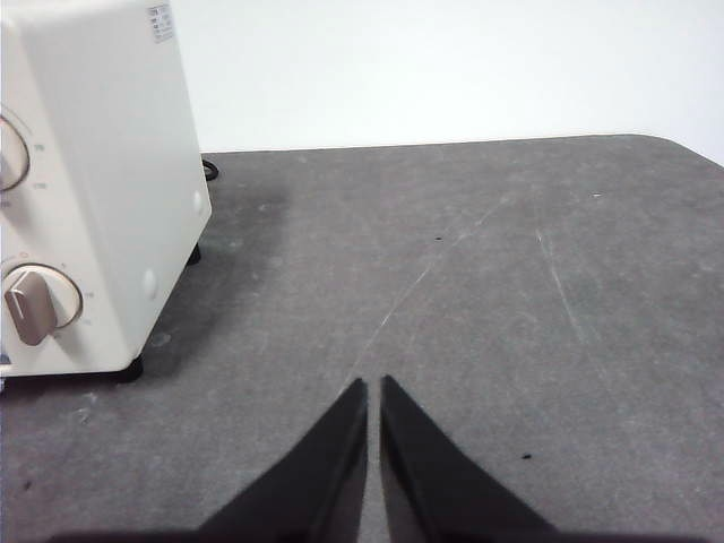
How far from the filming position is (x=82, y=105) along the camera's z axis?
0.235m

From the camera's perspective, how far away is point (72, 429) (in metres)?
0.281

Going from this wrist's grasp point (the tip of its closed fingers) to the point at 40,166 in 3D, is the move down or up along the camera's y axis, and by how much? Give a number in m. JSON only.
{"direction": "up", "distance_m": 0.074}

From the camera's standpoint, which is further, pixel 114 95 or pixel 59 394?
pixel 59 394

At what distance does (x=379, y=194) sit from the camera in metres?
0.562

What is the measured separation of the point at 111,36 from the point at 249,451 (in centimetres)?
22.9

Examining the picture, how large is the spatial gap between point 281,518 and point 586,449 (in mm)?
238

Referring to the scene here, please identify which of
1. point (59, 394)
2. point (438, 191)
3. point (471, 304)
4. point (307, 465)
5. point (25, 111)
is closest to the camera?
point (307, 465)

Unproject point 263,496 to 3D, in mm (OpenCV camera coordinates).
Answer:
(-15, 32, 73)

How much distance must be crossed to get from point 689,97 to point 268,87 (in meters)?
0.559

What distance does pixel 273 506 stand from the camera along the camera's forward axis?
7.0cm

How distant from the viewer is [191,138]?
0.397 m

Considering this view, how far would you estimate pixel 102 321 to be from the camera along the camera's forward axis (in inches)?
10.38

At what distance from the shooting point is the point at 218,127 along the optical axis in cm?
68.0

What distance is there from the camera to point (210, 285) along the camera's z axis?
1.335 feet

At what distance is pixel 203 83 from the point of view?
0.650 m

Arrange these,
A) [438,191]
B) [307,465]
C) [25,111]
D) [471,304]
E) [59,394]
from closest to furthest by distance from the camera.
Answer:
[307,465], [25,111], [59,394], [471,304], [438,191]

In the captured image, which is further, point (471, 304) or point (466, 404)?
point (471, 304)

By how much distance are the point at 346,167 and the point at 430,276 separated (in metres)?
0.272

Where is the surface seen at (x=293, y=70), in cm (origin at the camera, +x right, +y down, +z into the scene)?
(-9.8, -25.3, 64.8)

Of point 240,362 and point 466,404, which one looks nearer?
point 466,404

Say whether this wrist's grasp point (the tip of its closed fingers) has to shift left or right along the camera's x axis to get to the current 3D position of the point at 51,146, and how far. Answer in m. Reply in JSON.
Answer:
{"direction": "left", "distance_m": 0.136}

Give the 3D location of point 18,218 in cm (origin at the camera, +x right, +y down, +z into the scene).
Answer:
(-15.9, -2.3, 23.2)

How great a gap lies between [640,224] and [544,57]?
0.949 feet

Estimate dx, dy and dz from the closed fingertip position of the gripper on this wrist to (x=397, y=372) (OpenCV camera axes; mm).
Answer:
(15, 34, 191)

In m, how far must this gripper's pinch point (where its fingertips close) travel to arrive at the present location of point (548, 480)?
0.167

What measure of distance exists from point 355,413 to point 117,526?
7.65 inches
